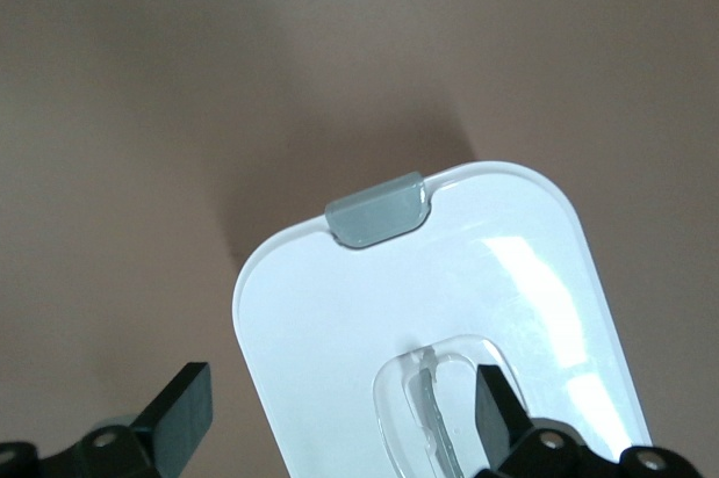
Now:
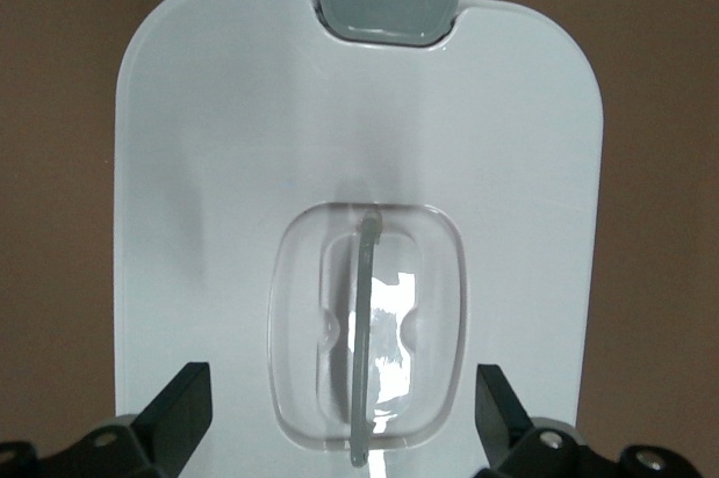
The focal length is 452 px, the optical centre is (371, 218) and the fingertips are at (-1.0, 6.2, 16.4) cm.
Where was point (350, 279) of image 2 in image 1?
[428, 400]
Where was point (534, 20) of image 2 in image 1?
[488, 175]
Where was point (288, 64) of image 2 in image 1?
[331, 279]
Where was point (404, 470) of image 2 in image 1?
out of view
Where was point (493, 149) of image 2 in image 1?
[495, 275]
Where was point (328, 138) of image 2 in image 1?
[376, 316]
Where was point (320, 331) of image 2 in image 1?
[423, 442]
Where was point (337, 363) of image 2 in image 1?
[442, 458]
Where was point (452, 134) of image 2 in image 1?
[461, 277]
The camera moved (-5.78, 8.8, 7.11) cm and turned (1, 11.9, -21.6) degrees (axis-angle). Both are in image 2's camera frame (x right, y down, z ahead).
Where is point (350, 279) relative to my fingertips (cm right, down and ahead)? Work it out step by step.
Same point in image 1: (428, 400)
Lens distortion: small
Corrected for the turn = (428, 400) rotated by (-1, -11.9, 21.6) degrees = (262, 402)
Disparity in y = 402 - 279 = 123 px
Pixels from centre = 402 - 218 = 184 px
Depth = (focal length · move down - pixels from centre · move ahead) / disparity = (452 · 8.8 - 184 · 7.11) / 123 = (3977.6 - 1308.24) / 123 = 2669.36 / 123 = 21.7 cm
Right of the camera = (x - centre x) · depth / focal length = (350 - 371) · 21.7 / 452 = -1.0 cm
Down from the camera = (y - centre y) · depth / focal length = (279 - 218) · 21.7 / 452 = 2.9 cm
From the fingertips = (right, down, depth) - fingertips = (-1.0, 2.9, 21.7) - (-1.0, 6.2, 16.4) = (0.0, -3.3, 5.3) cm
Between the fingers? no
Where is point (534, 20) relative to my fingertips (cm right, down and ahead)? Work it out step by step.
Same point in image 1: (488, 175)
Lens distortion: small
Corrected for the turn = (488, 175) rotated by (-1, -11.9, 21.6) degrees = (399, 211)
Disparity in y = 211 - 20 = 191 px
Pixels from centre = 211 - 218 = -7 px
Depth = (focal length · move down - pixels from centre · move ahead) / disparity = (452 · 8.8 - (-7) · 7.11) / 191 = (3977.6 - (-49.77)) / 191 = 4027.37 / 191 = 21.1 cm
Right of the camera ≈ 7.7 cm
Down from the camera ≈ -9.4 cm
From the fingertips = (right, down, depth) - fingertips = (7.7, -9.4, 21.1) - (-1.0, 6.2, 16.4) = (8.7, -15.6, 4.7) cm
Between the fingers? no
